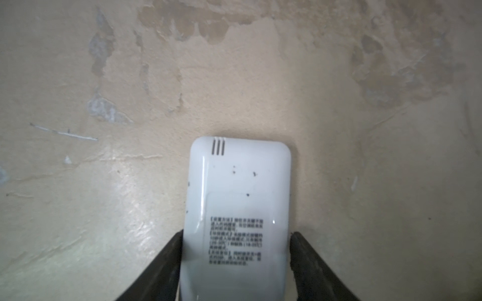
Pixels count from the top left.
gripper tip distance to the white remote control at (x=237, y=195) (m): 0.030
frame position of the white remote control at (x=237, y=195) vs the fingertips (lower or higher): higher
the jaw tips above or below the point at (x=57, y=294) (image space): above
